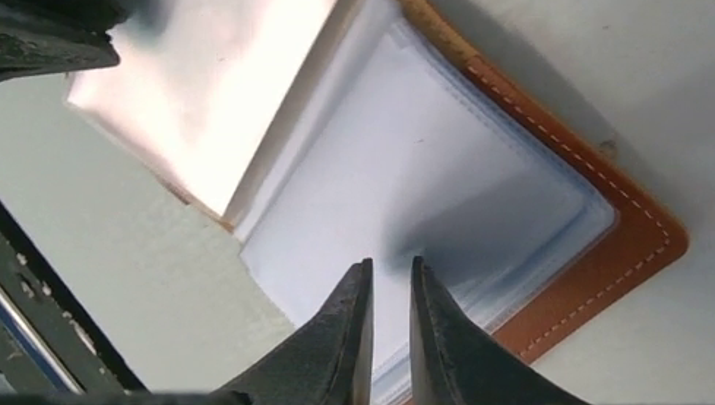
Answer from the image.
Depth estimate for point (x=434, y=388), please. 8 cm
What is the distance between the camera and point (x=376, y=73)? 14 cm
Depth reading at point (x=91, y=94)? 20 cm
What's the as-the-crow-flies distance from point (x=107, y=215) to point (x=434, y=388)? 20 cm
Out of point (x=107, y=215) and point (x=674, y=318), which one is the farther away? point (x=107, y=215)
